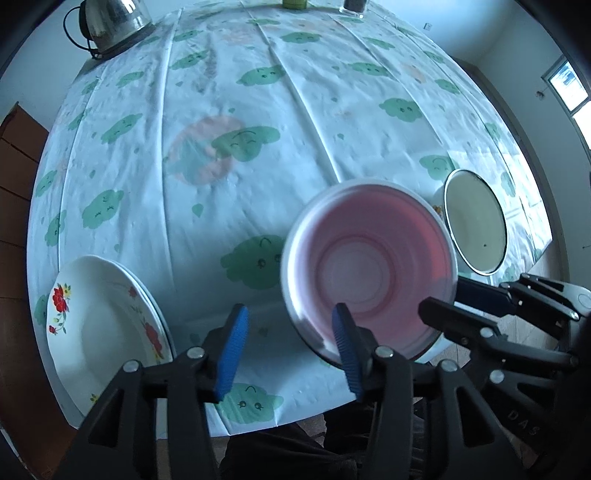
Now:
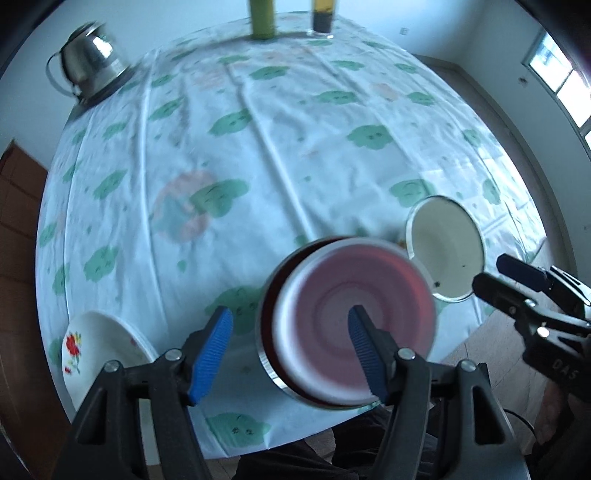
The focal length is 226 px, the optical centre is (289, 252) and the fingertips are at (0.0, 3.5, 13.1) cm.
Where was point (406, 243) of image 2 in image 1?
[440, 208]
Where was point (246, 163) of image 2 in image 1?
[278, 113]
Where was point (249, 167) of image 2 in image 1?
[281, 117]
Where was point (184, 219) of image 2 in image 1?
[205, 162]
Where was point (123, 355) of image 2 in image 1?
[118, 309]
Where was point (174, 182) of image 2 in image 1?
[196, 125]
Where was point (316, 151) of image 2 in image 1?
[349, 112]
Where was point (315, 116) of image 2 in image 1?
[348, 82]
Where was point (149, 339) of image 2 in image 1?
[150, 290]
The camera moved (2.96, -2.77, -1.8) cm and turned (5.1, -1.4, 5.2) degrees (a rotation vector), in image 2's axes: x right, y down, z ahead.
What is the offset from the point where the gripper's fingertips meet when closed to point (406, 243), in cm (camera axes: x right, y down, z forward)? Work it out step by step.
In image 1: (440, 208)
Lens distortion: too large to triangulate
Depth ≈ 17.7 cm
Right of the camera ≈ 10.1 cm
Down from the camera ≈ -0.8 cm
From the fingertips = (right, down, depth) - fingertips = (10.1, -0.8, 17.7) - (0.0, 3.5, 13.1) = (10.1, -4.3, 4.6) cm
Between the fingers? no
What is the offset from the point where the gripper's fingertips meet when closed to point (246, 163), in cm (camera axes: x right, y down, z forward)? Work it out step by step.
In image 1: (278, 113)
Lens distortion: large, but it mostly cancels out here
Corrected for the turn = (278, 113) rotated by (-5.1, 1.4, -5.2) degrees = (273, 141)
Disparity in x = 273 - 246 = 27 px
Pixels from centre = 273 - 289 = -16 px
Depth = (focal length · move right - pixels from centre · move ahead) / disparity = (226 · 2.96 - (-16) · (-1.8)) / 27 = (668.96 - 28.8) / 27 = 640.16 / 27 = 23.7 cm
Right of the camera ≈ -4.8 cm
Down from the camera ≈ -10.0 cm
From the fingertips = (right, down, depth) - fingertips = (-4.8, -10.0, 23.7) - (0.0, 3.5, 13.1) = (-4.8, -13.5, 10.6) cm
Between the fingers? no
